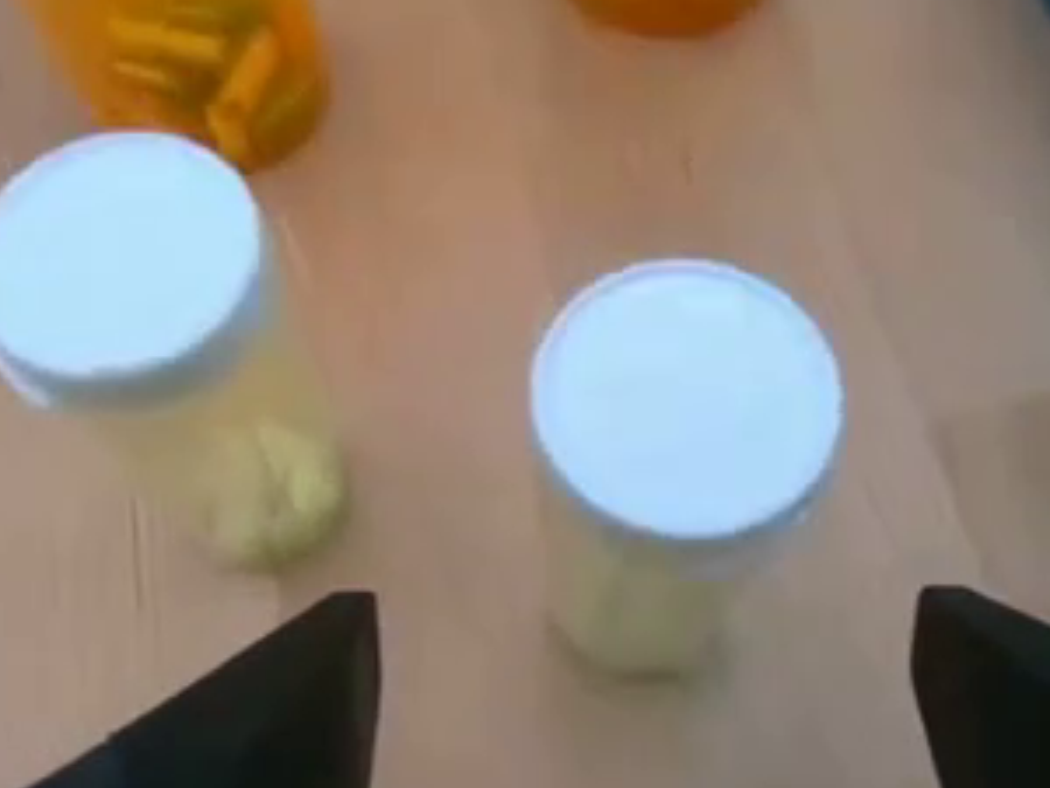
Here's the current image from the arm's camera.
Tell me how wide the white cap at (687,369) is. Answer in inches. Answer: 1.0 in
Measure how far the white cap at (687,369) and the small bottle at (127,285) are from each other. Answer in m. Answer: 0.048 m
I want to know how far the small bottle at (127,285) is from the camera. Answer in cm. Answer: 9.7 cm
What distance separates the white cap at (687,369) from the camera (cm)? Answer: 9.6 cm
